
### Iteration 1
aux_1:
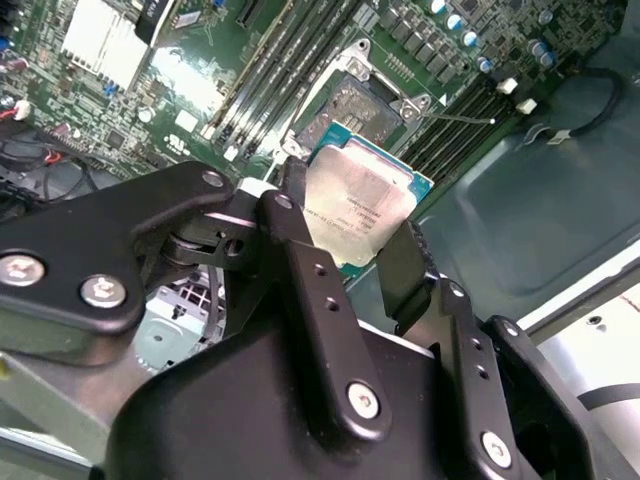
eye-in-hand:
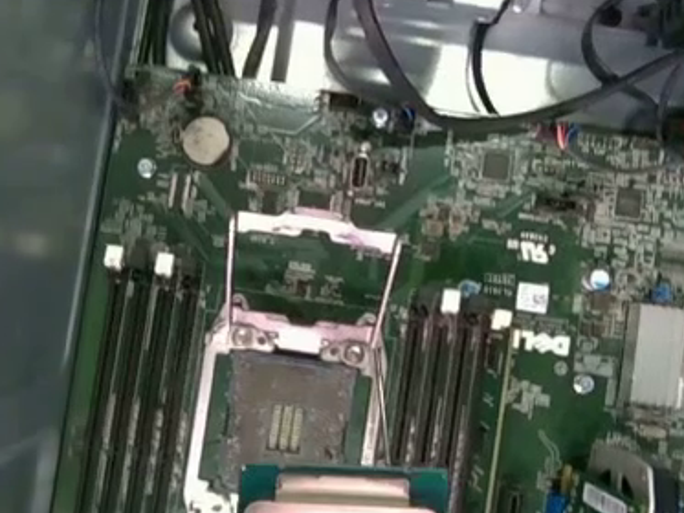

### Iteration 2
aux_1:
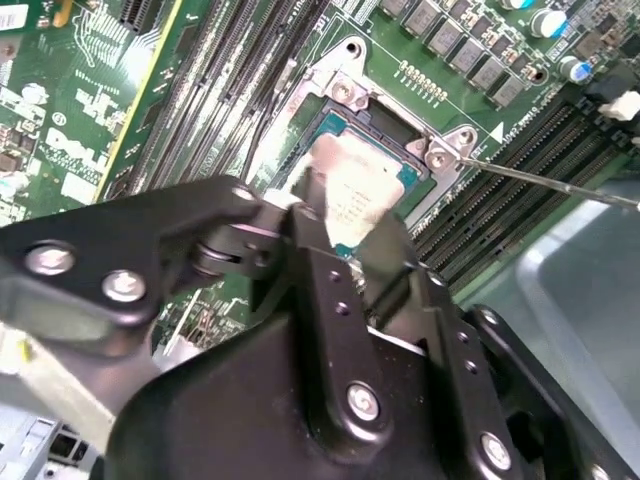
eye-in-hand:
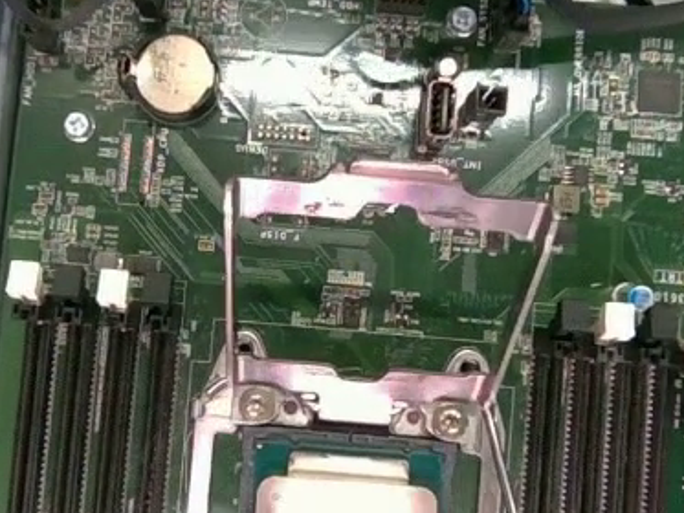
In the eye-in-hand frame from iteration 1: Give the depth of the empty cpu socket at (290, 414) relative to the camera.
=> approximately 0.298 metres
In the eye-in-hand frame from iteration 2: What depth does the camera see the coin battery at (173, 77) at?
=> approximately 0.178 metres
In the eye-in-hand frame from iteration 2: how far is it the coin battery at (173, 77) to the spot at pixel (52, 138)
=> approximately 0.035 metres
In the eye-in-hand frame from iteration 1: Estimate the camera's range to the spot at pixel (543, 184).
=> approximately 0.315 metres
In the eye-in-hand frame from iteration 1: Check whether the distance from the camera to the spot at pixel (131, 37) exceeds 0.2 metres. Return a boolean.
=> true
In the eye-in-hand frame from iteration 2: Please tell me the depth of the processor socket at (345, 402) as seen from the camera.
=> approximately 0.174 metres
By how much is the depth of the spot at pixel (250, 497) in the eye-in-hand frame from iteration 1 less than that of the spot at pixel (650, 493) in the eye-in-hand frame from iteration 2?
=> 0.025 metres
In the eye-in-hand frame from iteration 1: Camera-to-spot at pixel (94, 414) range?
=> approximately 0.293 metres
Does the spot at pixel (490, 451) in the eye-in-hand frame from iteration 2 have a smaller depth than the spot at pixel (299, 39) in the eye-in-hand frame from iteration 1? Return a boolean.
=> true
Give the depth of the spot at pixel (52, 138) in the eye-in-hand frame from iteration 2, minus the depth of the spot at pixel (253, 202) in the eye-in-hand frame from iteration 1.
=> -0.127 metres
